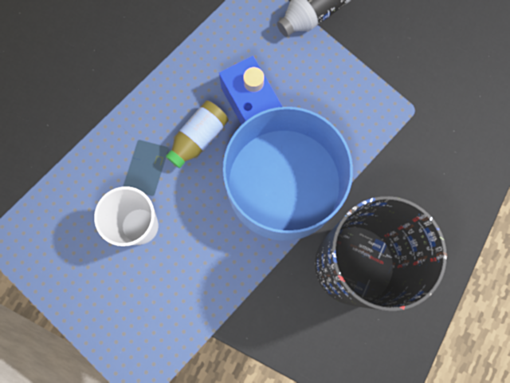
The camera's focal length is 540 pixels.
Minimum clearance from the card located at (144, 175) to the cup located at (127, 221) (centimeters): 2.3 cm
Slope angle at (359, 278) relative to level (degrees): 0°
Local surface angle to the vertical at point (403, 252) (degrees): 1°
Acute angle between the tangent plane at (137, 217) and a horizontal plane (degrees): 0°
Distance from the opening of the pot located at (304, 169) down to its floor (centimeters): 10.3 cm
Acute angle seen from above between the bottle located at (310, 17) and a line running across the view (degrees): 39°
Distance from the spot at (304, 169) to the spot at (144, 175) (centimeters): 26.3 cm
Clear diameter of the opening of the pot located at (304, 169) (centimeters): 18.2 cm
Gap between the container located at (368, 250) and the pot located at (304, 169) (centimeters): 1.3 cm
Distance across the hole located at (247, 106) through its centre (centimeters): 1.5 cm
